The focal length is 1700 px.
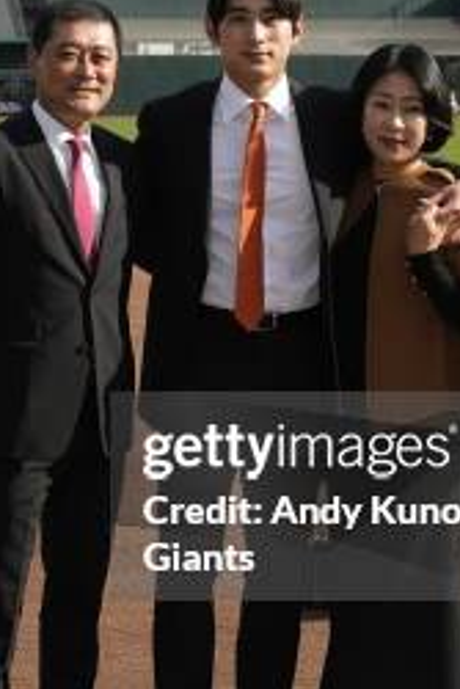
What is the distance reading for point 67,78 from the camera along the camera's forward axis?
13.3ft

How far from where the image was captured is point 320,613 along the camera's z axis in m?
4.87

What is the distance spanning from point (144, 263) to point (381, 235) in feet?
2.06

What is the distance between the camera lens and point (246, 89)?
4094 mm

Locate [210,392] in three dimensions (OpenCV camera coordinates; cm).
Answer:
(-5, 11, 411)

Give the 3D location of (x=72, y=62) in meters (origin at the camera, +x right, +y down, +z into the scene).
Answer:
(-0.38, -0.68, 4.06)

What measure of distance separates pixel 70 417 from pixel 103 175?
60 centimetres

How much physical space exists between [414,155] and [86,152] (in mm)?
797

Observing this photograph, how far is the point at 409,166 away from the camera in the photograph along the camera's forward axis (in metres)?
4.05

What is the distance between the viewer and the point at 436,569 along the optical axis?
416cm

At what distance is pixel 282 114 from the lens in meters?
4.11

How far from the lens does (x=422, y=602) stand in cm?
418

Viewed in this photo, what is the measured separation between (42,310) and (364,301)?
771mm

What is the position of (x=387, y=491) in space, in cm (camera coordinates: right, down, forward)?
(38, 36, 419)

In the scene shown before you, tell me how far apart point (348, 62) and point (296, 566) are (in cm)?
4823

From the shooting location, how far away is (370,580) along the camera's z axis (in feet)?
13.7

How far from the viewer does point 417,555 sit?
416cm

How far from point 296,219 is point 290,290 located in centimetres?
17
